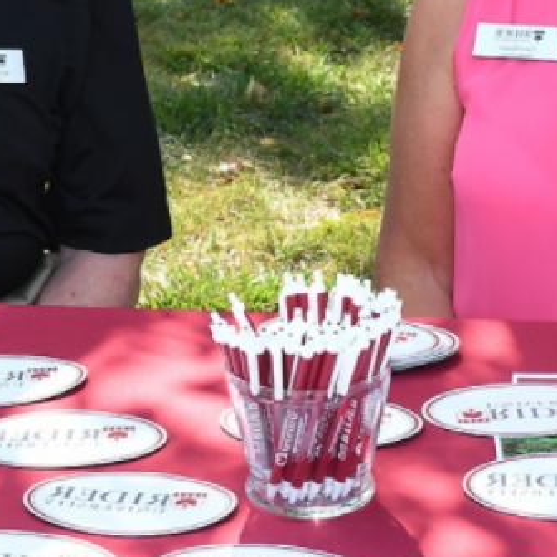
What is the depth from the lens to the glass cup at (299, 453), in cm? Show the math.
Edges: (227, 381), (389, 381)
Real size parallel to the image plane ≈ 16.6 cm
Size in pixels = 389 - 227 = 162 px
Focal length ≈ 2060 px
Distance = focal length · real size / size in pixels = 2060 · 16.6 / 162 = 211.1 cm
